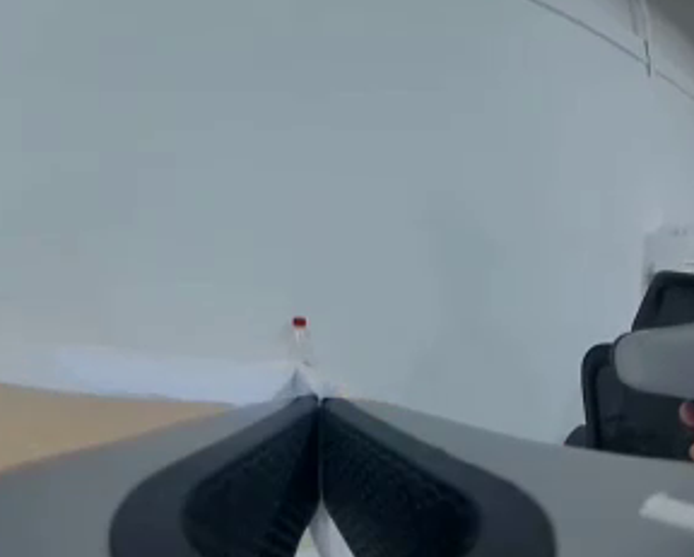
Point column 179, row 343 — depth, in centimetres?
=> 82.3 centimetres
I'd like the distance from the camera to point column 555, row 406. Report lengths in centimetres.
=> 131.1 centimetres
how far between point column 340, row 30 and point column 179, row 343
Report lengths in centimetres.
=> 91.9 centimetres
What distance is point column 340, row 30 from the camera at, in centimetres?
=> 84.3 centimetres
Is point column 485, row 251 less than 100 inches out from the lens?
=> yes
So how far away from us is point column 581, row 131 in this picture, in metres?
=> 1.211 metres
